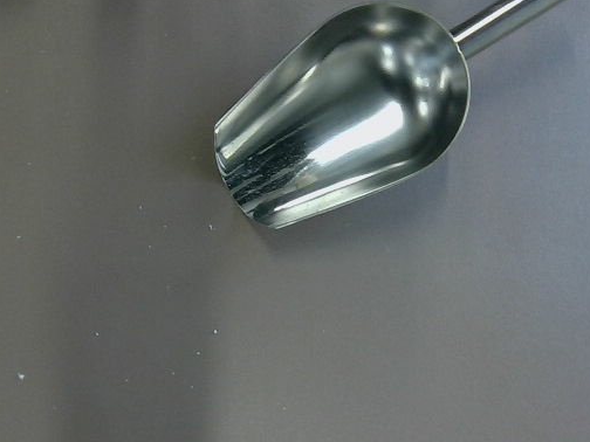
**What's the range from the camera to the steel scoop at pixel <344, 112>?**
Roughly 30.8 centimeters

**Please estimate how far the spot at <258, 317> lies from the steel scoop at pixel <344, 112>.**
Roughly 13.1 centimeters

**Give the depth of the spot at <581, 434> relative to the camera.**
Roughly 32.2 centimeters

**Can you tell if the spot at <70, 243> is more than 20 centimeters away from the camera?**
Yes

